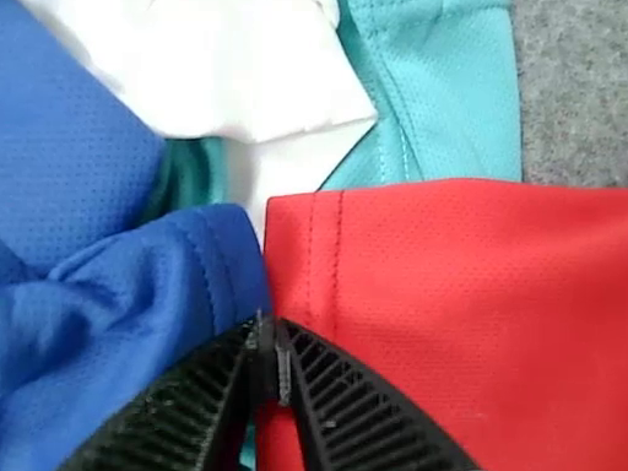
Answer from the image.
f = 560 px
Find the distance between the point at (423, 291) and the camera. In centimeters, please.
13.0cm

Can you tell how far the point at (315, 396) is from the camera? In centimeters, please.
10.1cm

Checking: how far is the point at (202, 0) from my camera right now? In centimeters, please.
13.1cm

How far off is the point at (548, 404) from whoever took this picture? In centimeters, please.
13.4cm

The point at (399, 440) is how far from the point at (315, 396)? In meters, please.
0.019m

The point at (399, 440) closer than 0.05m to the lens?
No

